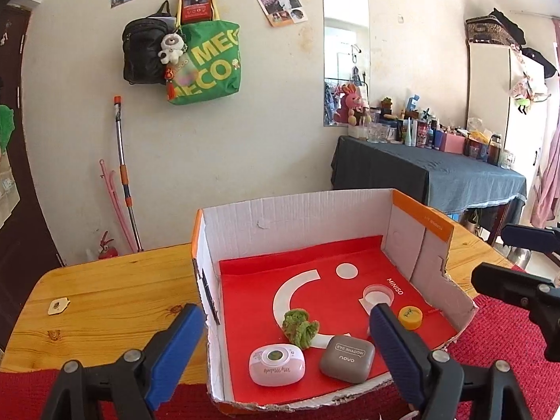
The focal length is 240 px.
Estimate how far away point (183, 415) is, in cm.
17.1
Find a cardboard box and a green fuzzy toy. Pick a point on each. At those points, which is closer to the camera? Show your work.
Cardboard box: pixel (297, 224), depth: about 33.5 cm
Green fuzzy toy: pixel (299, 327), depth: about 23.2 cm
Compare the depths: 23.2 < 33.5
Closer: green fuzzy toy
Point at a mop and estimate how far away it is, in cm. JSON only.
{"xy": [122, 172], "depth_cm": 94.4}
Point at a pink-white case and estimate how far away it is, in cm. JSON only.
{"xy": [276, 365], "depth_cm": 19.3}
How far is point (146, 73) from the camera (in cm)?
70.8
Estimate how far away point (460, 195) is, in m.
0.824
